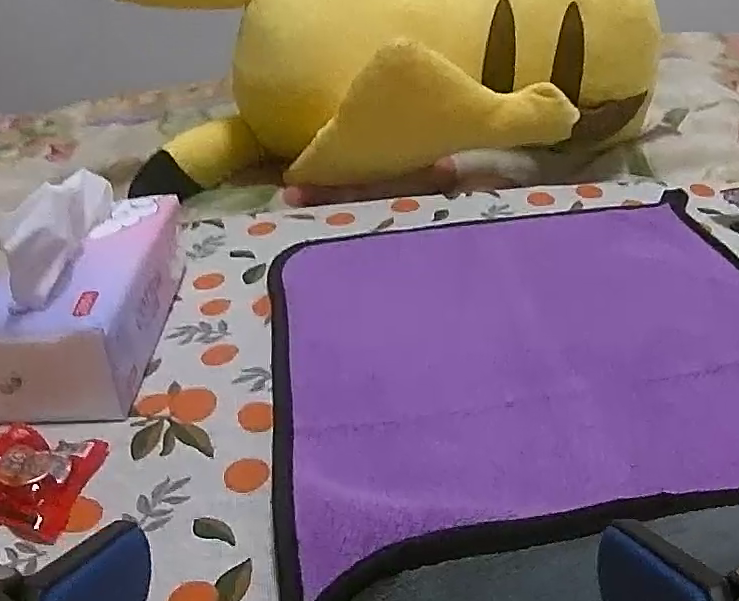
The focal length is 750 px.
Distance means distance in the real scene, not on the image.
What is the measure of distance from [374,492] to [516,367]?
0.11m

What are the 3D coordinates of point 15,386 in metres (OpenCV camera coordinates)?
(-0.179, 0.041, 0.345)

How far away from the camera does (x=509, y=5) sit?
1.936ft

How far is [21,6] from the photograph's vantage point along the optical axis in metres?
1.51

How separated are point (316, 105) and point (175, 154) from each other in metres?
0.15

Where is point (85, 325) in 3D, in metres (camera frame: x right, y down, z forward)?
(-0.133, 0.010, 0.332)

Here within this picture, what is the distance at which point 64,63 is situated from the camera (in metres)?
1.60

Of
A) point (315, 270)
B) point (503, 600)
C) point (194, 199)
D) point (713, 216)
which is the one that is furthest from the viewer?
point (194, 199)

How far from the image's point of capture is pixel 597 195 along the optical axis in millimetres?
550

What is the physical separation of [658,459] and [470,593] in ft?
0.42

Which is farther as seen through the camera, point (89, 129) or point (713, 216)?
point (89, 129)

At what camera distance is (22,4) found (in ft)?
4.94

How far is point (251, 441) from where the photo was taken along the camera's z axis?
337mm

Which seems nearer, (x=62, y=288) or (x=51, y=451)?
(x=51, y=451)

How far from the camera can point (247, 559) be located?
10.91 inches

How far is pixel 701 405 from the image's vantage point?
331mm

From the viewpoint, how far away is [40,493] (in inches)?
11.93

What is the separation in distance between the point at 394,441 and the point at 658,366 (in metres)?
0.14

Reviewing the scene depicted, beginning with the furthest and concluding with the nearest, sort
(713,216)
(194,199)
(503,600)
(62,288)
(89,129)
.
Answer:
(89,129), (194,199), (713,216), (62,288), (503,600)

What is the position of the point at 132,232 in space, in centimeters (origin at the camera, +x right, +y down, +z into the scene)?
(-13.5, -4.0, 41.1)

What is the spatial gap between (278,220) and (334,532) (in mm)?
318

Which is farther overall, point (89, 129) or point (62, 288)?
point (89, 129)

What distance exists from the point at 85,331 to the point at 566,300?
261 mm
